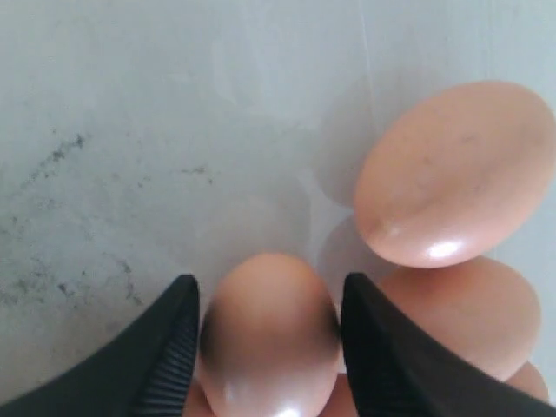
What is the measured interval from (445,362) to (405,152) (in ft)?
0.195

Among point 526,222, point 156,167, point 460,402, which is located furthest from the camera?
point 526,222

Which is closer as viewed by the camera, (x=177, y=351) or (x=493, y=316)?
(x=177, y=351)

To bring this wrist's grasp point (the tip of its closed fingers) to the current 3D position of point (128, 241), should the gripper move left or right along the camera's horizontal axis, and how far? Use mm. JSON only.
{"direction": "left", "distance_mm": 47}

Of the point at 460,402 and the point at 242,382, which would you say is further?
the point at 242,382

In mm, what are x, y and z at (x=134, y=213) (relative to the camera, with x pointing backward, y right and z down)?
(-135, -45, 7)

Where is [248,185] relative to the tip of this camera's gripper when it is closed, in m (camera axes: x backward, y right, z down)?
(-0.021, -0.009, -0.034)

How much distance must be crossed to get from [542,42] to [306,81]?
3.35 inches

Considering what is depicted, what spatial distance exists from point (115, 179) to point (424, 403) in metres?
0.103

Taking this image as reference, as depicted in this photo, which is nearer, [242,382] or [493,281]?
[242,382]

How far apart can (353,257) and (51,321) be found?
104mm

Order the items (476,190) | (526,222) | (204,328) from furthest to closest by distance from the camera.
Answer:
(526,222), (476,190), (204,328)

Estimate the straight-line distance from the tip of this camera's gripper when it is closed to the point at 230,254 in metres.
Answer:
0.032

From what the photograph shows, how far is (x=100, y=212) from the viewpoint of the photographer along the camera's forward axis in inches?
5.21

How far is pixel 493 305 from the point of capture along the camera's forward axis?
0.424 ft

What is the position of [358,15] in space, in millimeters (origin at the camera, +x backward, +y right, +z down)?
(-132, 25, -54)

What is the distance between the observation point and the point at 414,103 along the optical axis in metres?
0.146

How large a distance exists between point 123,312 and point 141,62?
0.264 feet

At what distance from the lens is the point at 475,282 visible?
0.132 metres

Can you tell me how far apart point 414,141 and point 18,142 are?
0.110m

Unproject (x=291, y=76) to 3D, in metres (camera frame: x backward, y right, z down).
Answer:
(-0.133, 0.005, -0.036)

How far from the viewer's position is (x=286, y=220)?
14.8 centimetres

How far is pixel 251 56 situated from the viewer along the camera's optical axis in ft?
0.422

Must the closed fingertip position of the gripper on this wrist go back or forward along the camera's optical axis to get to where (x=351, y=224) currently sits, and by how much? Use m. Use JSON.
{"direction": "forward", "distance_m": 0.034}

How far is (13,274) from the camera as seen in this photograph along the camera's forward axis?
13.2 cm

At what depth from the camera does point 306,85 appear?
135 millimetres

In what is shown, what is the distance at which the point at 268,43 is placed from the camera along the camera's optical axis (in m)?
0.129
